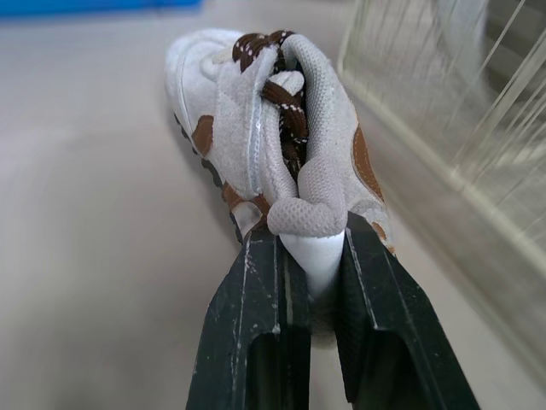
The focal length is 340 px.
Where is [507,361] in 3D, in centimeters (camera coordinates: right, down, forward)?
(9.1, 6.2, 13.2)

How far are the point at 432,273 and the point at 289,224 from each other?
113 mm

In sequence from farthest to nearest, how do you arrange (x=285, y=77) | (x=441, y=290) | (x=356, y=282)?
(x=441, y=290) > (x=285, y=77) > (x=356, y=282)

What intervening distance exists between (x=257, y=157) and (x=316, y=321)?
0.042m

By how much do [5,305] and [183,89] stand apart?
108 mm

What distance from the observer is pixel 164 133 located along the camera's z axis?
0.594 feet

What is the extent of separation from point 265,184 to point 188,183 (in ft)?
0.288

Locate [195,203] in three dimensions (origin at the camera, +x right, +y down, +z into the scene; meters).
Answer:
(-0.037, -0.001, 0.154)

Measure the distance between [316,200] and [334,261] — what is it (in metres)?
0.013

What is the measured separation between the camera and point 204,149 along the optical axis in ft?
0.441

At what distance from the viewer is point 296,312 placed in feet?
0.200

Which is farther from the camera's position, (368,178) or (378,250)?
(368,178)

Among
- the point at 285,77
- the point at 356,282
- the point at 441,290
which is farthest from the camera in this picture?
the point at 441,290

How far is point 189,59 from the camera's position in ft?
0.503

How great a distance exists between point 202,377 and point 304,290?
2.3cm

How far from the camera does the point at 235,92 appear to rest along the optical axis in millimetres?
95

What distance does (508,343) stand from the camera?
137 millimetres

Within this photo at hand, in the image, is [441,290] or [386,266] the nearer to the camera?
[386,266]

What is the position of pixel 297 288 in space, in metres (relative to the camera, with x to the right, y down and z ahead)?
(0.004, 0.016, 0.064)

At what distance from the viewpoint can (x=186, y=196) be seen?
6.13 inches

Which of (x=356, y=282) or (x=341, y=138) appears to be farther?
(x=341, y=138)

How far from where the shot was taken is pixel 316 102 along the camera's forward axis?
8.6 cm

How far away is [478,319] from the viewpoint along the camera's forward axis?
14.2 centimetres
